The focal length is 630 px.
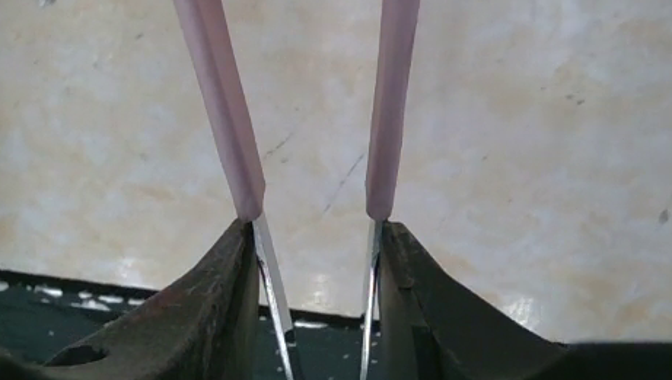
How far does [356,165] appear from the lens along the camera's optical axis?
314 millimetres

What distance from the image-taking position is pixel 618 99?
282 millimetres

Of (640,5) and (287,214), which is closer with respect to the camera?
(640,5)

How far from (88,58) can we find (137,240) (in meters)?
0.105

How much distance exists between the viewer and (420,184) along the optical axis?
0.315m

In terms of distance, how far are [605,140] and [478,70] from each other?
69mm

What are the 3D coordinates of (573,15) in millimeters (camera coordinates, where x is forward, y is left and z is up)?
(267, -103, 76)

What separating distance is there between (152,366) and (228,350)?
0.039 meters

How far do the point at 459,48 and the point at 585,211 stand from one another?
10.5 cm

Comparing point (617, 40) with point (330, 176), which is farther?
point (330, 176)

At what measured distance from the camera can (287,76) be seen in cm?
29.6

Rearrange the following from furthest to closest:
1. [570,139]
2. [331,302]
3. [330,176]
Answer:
[331,302] > [330,176] > [570,139]

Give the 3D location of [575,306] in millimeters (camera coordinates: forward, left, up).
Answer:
(338, -127, -61)

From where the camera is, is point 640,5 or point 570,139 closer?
point 640,5

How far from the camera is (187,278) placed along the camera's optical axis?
106mm

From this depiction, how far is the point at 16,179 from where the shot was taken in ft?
1.133

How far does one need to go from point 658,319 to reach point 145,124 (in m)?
0.286

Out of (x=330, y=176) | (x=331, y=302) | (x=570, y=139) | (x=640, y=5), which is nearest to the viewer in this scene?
(x=640, y=5)

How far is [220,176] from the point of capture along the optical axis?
0.327 m

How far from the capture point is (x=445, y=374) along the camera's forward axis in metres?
0.079

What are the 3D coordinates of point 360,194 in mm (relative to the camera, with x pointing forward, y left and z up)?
(322, -13, -2)

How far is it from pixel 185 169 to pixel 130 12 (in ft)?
0.275

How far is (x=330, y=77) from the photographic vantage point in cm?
29.4
